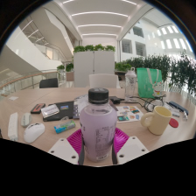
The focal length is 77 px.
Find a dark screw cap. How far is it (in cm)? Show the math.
Location: (98, 94)
Edge pixels: (88, 96), (108, 96)
Apparent size = 108 − 88 = 20 px
Real size ≈ 2.3 cm
Depth = focal length × real size ÷ apparent size = 77 × 2.3 ÷ 20 = 8.9 cm
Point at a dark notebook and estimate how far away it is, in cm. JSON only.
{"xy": [59, 110], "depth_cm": 35.8}
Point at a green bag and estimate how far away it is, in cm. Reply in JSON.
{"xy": [149, 81], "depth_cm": 52.1}
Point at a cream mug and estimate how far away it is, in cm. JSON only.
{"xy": [158, 119], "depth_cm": 18.7}
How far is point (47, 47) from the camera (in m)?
3.14
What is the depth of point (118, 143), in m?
0.09
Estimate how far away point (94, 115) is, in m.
0.09
